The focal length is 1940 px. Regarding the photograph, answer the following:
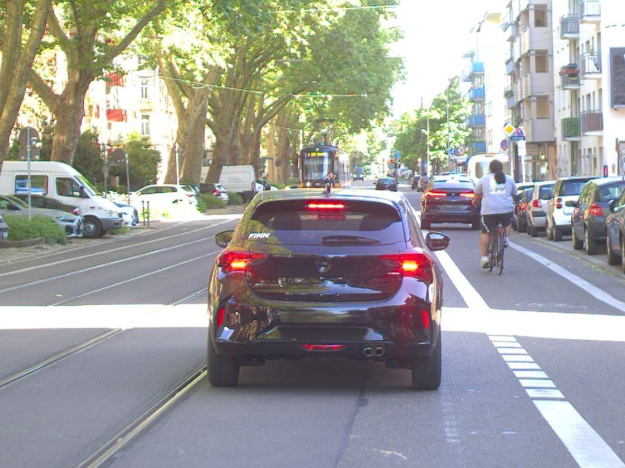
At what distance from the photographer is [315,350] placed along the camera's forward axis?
1326 cm

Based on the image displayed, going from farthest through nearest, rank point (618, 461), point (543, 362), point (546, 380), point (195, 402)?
point (543, 362) → point (546, 380) → point (195, 402) → point (618, 461)

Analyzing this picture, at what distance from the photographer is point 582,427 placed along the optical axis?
12068mm

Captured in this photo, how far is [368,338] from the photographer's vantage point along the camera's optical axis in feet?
43.3

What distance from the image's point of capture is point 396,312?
43.7ft

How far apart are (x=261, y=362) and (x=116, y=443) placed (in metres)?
2.77

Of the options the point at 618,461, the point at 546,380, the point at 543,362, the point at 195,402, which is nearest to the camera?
the point at 618,461

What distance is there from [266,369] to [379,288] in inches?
40.2

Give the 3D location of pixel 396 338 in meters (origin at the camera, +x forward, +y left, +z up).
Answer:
(13.27, -0.57, -0.71)

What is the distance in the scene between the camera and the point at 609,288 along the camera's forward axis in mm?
27876

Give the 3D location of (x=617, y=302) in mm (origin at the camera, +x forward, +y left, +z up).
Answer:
(25078, -3955, -884)

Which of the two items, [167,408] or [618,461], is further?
[167,408]

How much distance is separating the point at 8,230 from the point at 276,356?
1388 inches

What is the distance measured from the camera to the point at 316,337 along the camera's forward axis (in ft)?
43.4

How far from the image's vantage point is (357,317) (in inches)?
518

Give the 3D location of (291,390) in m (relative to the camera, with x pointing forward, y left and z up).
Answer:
(13.54, 0.15, -1.08)

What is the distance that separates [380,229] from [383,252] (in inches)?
8.0

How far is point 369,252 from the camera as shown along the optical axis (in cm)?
1331

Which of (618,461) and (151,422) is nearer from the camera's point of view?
(618,461)

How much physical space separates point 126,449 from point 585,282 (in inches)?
750

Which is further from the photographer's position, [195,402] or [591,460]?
[195,402]

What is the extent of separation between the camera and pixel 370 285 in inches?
523

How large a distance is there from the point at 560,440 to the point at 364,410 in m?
1.70
